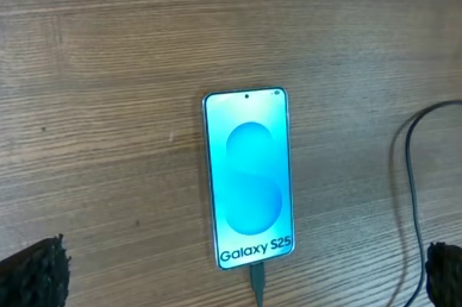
How far is it, along the gripper's heading, from the fingertips to the phone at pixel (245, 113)? A rough figure will do.
21 cm
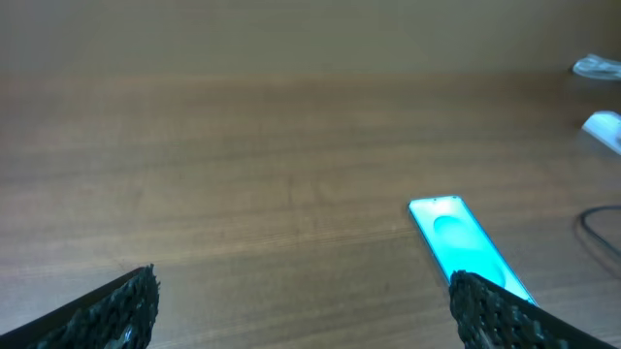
How far is it, along the gripper's heading, from the fingertips to the phone? A rough figure will do.
18 cm
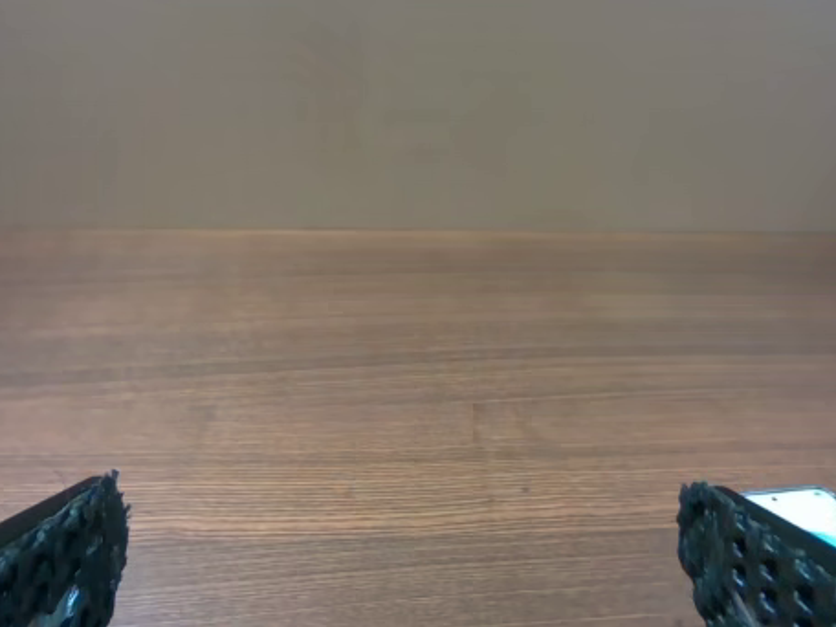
How far is it, along the gripper's heading, from the fingertips to the phone? A rough figure will do.
16 cm
